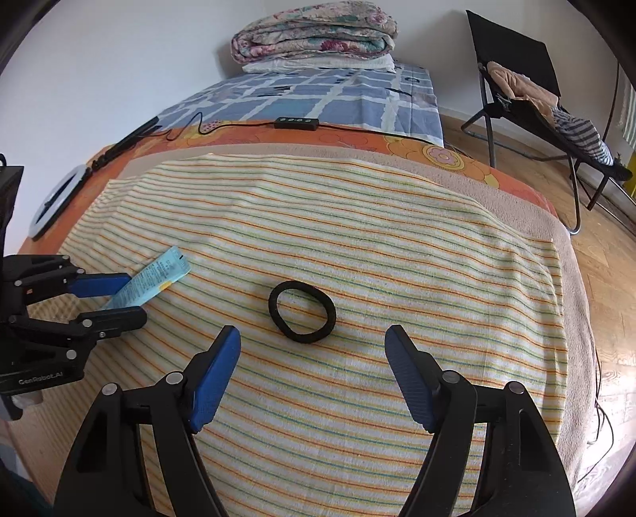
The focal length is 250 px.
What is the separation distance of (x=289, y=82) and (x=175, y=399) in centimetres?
84.4

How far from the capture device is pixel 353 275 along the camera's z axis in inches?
5.97

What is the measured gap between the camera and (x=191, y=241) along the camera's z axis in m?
0.180

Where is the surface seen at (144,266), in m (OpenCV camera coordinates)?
(-0.140, 0.002, 0.169)

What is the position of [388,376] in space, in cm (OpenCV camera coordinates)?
(4.0, 6.0, 11.7)

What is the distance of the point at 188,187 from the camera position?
0.729ft

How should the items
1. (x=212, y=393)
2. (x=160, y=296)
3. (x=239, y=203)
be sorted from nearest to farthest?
(x=212, y=393)
(x=160, y=296)
(x=239, y=203)

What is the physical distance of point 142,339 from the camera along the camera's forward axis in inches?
5.31

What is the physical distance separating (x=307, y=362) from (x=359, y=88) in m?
0.667

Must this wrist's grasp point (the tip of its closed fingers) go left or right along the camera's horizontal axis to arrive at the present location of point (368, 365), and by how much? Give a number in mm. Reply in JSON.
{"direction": "right", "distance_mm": 29}

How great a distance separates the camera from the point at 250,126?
34.1cm

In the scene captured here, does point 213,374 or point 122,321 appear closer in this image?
point 213,374

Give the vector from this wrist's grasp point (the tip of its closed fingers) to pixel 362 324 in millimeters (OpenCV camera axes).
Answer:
(27, -2, 5)

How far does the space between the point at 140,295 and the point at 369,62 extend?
3.556 ft

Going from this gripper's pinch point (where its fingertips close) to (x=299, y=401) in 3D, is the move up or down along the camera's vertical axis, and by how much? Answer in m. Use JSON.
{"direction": "down", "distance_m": 0.034}

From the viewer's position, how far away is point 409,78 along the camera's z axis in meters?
0.663

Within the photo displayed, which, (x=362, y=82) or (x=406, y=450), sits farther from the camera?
(x=362, y=82)

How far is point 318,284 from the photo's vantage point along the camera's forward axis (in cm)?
15.0

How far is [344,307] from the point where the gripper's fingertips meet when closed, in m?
0.024

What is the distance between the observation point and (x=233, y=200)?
20.1cm

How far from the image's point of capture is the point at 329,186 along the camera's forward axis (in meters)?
0.198

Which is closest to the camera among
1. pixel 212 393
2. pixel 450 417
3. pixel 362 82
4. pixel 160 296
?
pixel 450 417

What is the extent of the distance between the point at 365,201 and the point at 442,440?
171mm

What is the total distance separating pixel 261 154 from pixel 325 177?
0.277ft

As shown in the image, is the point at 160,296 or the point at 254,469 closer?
the point at 254,469

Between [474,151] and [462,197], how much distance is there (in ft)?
3.418

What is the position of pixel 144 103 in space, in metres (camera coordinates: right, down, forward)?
(-0.647, -0.615, 0.618)
